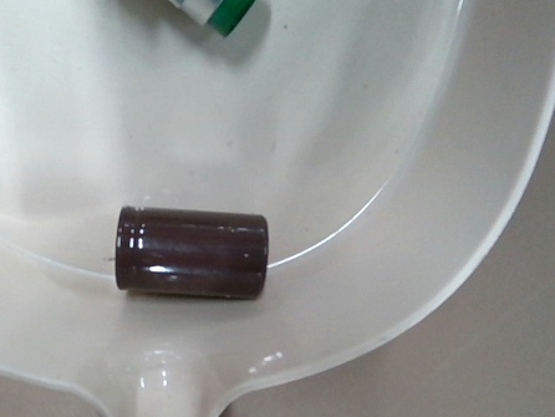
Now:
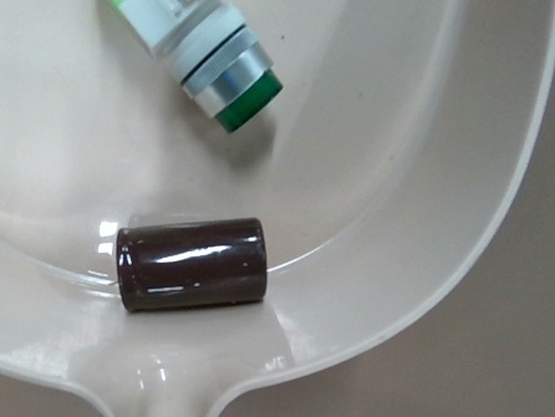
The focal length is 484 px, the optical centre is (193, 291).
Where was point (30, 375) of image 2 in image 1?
moved
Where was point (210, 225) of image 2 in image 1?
moved
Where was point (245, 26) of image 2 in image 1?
out of view
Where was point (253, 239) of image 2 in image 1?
moved
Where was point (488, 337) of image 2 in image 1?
[539, 329]
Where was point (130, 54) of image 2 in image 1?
out of view
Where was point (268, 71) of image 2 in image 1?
out of view
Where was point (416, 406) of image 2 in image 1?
out of view
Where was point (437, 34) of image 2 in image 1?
out of view
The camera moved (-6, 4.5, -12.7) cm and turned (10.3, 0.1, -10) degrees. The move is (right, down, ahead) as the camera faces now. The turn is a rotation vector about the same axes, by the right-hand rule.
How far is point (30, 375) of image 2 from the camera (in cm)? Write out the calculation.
Same point in image 1: it moved, so can't triangulate
Depth ≈ 13.8 cm
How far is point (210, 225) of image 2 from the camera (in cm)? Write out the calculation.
Same point in image 1: it moved, so can't triangulate
Depth ≈ 16.2 cm
